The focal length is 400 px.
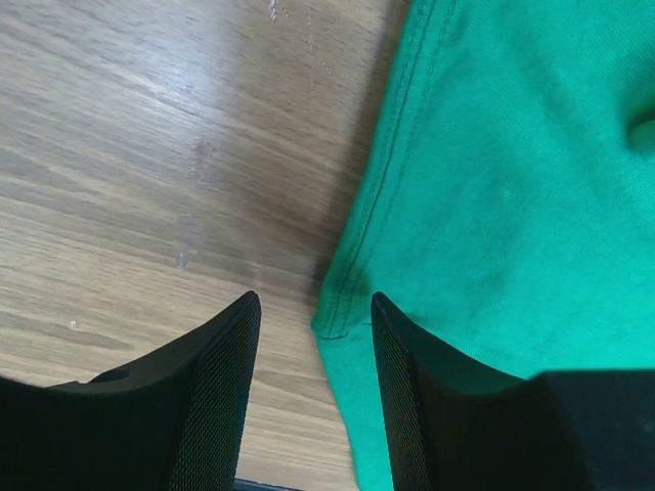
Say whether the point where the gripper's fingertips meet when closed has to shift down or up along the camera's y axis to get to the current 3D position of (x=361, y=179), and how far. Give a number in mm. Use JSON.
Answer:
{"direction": "up", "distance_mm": 42}

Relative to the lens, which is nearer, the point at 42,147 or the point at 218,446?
the point at 218,446

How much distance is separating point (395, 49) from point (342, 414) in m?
0.175

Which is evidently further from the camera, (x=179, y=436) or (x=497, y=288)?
(x=497, y=288)

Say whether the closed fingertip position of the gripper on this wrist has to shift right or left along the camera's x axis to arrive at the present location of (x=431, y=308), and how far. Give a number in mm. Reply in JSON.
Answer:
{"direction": "right", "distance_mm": 48}

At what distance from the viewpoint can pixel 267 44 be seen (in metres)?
0.108

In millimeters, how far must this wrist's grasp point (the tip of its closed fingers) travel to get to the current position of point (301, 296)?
14

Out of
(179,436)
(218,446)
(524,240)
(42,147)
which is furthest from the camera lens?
(524,240)

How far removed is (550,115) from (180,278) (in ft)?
0.455

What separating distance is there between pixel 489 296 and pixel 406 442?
98mm

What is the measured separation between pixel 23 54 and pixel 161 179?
47mm

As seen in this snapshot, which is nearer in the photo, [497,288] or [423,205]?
[423,205]

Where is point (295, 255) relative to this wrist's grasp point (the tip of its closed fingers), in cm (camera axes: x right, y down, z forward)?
(-0.7, -1.7, 0.1)

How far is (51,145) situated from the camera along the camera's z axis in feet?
0.403

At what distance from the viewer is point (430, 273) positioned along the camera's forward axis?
15.6 cm

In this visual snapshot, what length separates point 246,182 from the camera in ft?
0.434

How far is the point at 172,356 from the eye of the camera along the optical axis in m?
0.087

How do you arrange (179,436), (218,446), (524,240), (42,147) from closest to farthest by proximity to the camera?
1. (179,436)
2. (218,446)
3. (42,147)
4. (524,240)

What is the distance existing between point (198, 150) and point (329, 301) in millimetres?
74

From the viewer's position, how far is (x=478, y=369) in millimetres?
77

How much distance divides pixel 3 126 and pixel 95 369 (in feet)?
0.380

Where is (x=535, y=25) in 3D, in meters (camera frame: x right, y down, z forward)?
(0.054, -0.059, 0.104)

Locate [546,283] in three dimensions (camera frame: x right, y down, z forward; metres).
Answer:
(0.087, 0.013, 0.160)

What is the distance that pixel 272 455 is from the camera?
23.7 cm

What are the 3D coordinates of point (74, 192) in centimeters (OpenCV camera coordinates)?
(-8.5, -1.9, 13.2)

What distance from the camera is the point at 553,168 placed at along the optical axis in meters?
0.130

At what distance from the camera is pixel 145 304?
16.3 cm
